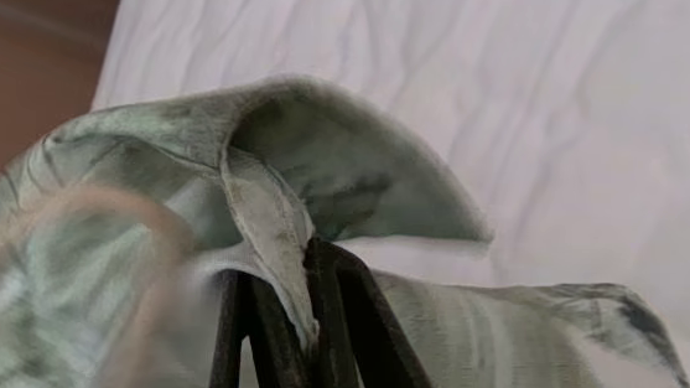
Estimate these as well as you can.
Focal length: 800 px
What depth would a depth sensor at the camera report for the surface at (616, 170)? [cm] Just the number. 36.3
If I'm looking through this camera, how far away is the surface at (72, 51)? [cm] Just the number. 153.2
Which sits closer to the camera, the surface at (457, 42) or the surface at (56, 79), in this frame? surface at (457, 42)
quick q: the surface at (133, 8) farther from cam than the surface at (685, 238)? Yes.
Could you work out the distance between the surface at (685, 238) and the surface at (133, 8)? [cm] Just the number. 58.7
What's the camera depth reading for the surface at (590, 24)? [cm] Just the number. 39.2
